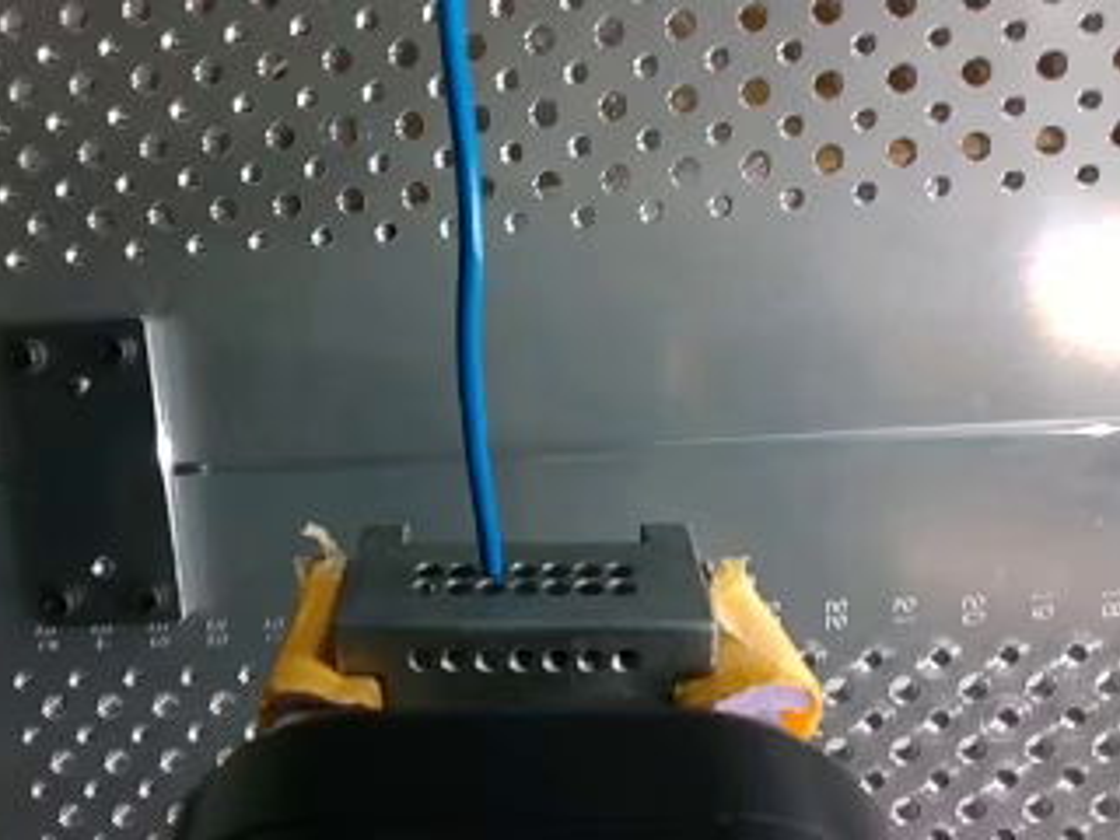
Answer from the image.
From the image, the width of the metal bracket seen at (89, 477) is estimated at 5.1 cm.
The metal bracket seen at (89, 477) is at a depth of 34.3 cm.
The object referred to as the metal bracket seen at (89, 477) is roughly 9.7 cm long.
